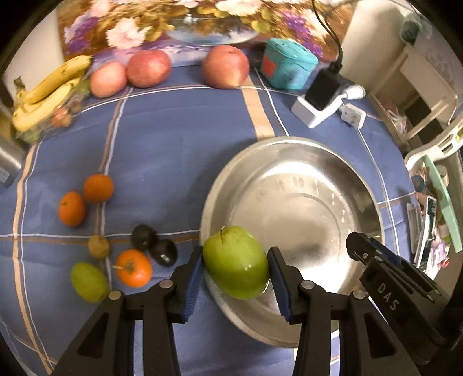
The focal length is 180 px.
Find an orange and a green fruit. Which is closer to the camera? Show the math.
Orange: pixel (98, 187), depth ≈ 14.4 cm
Green fruit: pixel (235, 259), depth ≈ 9.8 cm
Depths: 9.8 < 14.4
Closer: green fruit
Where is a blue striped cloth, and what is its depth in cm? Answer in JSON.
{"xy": [163, 141], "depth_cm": 19.8}
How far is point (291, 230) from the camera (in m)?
0.193
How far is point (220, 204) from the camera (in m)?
0.164
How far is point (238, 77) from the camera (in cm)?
22.0
